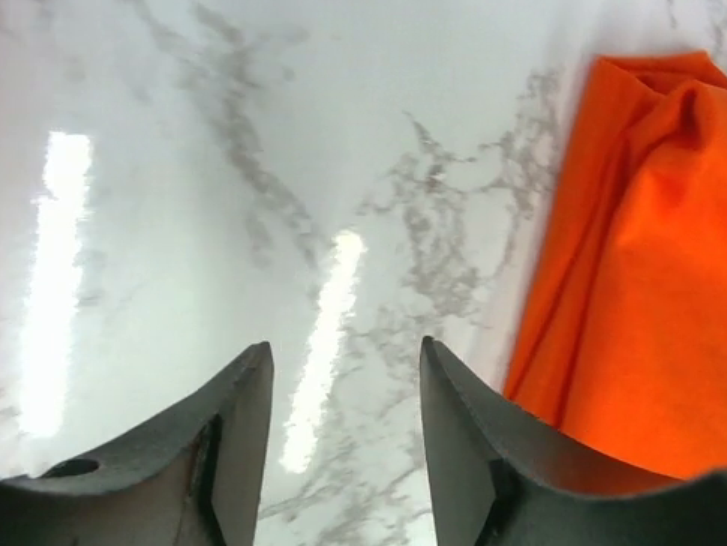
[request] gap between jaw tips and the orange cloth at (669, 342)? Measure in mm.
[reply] The gap between the jaw tips and the orange cloth is about 129 millimeters.
